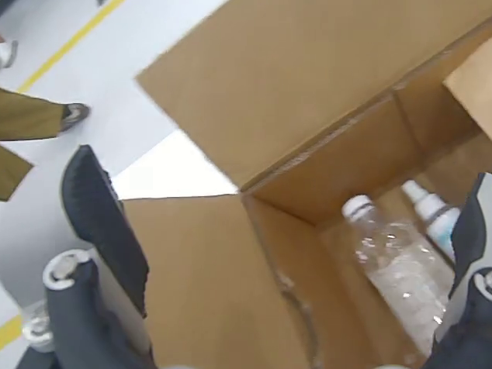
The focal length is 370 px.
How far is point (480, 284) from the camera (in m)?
0.08
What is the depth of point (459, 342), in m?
0.07
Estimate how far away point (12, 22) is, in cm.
271.2
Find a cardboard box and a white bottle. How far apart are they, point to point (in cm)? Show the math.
Cardboard box: at (432, 15), depth ≈ 26.5 cm
White bottle: at (398, 260), depth ≈ 35.3 cm
Difference in the image plane ≈ 20.1 cm
Depth difference = 35.3 - 26.5 = 8.8 cm
Distance = √(difference in the image plane² + depth difference²) = √(20.1² + 8.8²) = 21.9 cm
